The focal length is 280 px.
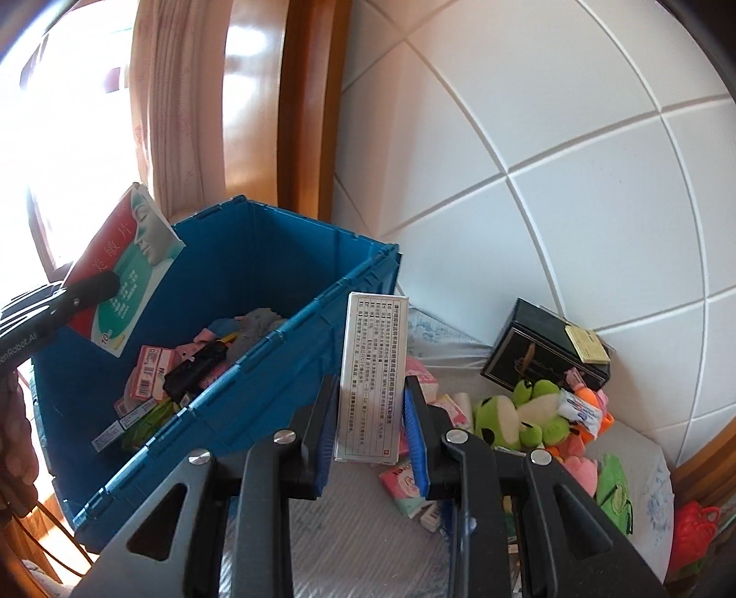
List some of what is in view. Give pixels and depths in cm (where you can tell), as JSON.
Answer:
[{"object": "green frog plush", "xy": [520, 414], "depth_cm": 47.3}, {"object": "black box", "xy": [543, 354], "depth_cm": 52.1}, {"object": "crate", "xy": [275, 257], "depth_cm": 61.4}, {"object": "red bag", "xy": [694, 533]}]

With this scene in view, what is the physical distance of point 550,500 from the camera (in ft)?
0.146

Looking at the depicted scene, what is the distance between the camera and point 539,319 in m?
0.558

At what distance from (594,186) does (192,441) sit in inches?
29.54

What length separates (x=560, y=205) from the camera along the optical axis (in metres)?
0.470

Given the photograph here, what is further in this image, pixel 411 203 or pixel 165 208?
pixel 165 208

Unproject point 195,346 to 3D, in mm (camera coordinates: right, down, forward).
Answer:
(-371, 76, 525)

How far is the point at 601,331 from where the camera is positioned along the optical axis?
525 millimetres

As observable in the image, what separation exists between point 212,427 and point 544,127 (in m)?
0.720

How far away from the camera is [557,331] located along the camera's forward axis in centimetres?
53.3

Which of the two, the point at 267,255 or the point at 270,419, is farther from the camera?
the point at 267,255

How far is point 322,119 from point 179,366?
638 millimetres

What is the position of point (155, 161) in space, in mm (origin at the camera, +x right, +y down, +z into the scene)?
(-948, -667, 857)

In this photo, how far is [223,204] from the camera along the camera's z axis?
1.758 ft

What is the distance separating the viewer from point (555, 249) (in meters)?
0.524

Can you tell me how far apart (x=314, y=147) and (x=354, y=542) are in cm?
85.7

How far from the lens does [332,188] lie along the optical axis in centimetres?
73.9

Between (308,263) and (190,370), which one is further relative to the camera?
(308,263)
